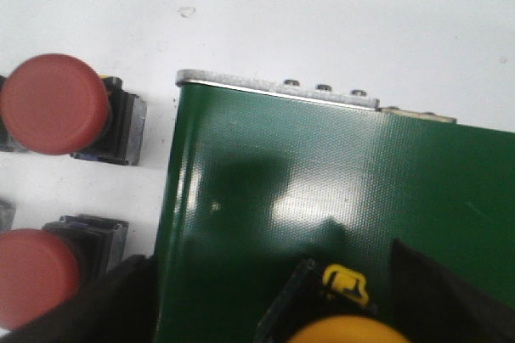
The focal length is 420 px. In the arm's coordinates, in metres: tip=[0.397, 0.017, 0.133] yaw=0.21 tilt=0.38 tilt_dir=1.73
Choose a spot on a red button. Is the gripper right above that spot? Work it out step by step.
Red button: pixel (55, 105)
Where the gripper would land: (265, 273)
Gap right in the image: about -0.081 m
Gap up in the image: about 0.061 m
Image right, in the arm's axes = (cos(yaw), sin(yaw)) = (cos(0.21), sin(0.21)) = (0.978, 0.208)
Image up, in the arm's axes = (-sin(yaw), cos(yaw)) = (-0.208, 0.978)
Move = gap right * image right + gap up * image up = -0.081 * (0.978, 0.208) + 0.061 * (-0.208, 0.978) = (-0.092, 0.043) m
Target = tip + move = (0.397, 0.017) + (-0.092, 0.043) = (0.305, 0.060) m
Length of the move = sqrt((-0.092)^2 + 0.043^2) = 0.102 m
Lined up (within 0.02 m)? 0.102 >= 0.02, so no
